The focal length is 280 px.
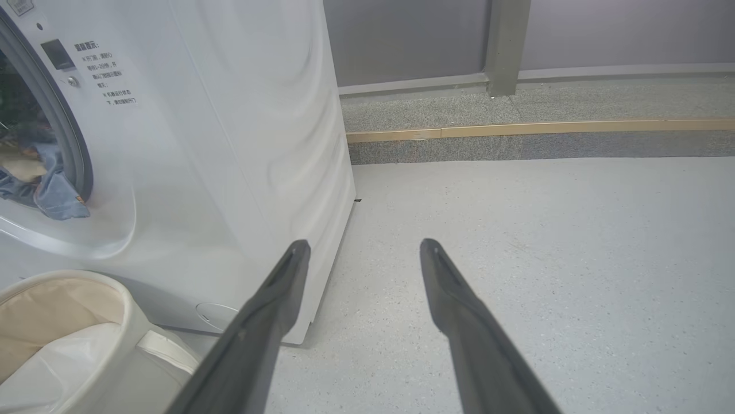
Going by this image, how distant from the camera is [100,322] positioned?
1.553 ft

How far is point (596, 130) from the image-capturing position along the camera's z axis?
2.527 feet

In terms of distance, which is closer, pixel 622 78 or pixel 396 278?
pixel 396 278

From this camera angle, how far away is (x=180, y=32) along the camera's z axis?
229 millimetres

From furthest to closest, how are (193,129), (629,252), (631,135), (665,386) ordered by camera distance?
(631,135)
(629,252)
(665,386)
(193,129)

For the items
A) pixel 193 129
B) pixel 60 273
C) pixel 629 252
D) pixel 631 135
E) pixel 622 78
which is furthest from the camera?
pixel 622 78

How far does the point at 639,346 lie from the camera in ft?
1.367

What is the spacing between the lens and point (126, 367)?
12.59 inches

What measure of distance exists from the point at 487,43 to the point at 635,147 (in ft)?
1.788

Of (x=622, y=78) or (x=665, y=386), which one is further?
(x=622, y=78)

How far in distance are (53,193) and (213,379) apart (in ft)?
1.350

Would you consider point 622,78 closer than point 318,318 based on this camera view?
No

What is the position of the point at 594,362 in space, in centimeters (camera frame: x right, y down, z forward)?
(34.5, 23.8, 41.1)

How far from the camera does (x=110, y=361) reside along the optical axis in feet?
0.968

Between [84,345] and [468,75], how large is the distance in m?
1.215

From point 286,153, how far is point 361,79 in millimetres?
759

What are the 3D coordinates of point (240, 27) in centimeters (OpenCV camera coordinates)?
(-13.6, -19.2, 30.0)

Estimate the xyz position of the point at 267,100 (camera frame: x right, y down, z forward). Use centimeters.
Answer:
(-12.4, -13.3, 35.7)

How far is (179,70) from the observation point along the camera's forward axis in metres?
0.231

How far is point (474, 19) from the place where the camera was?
0.893m

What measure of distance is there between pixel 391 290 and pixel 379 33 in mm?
844

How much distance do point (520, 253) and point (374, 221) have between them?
13.22 inches

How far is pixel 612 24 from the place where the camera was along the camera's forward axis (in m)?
0.851
